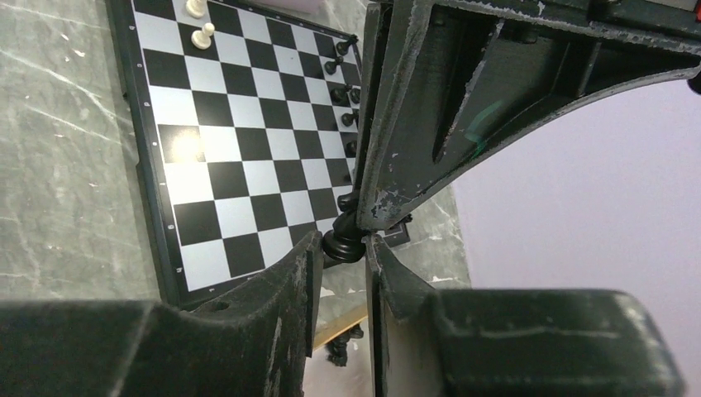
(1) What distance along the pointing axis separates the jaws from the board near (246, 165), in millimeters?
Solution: 142 mm
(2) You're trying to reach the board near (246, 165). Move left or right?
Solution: Left
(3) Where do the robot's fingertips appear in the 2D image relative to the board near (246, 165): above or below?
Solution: Below
